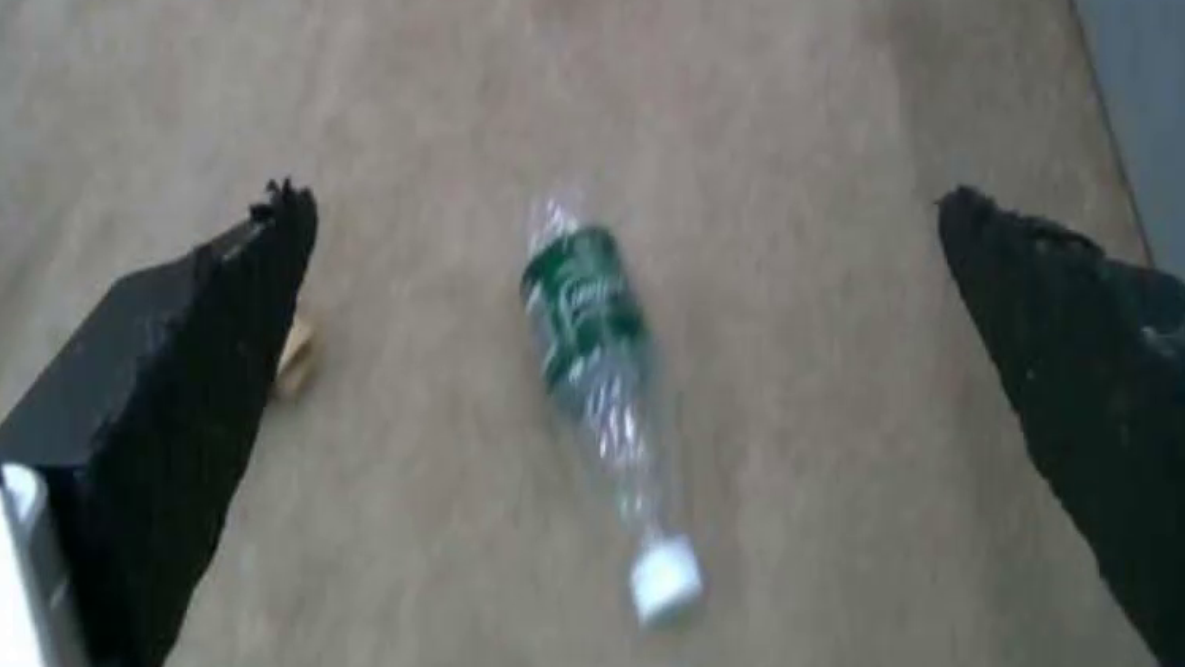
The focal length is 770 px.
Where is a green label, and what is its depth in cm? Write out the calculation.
Location: (580, 301)
Endpoints: (531, 323), (629, 286)
Size in pixels = √((629 - 531)² + (323 - 286)²) = 105 px
Actual size ≈ 5.3 cm
Depth = focal length × actual size / size in pixels = 770 × 5.3 / 105 = 38.9 cm
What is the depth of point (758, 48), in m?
0.529
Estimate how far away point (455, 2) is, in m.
0.620
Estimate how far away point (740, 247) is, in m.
0.459
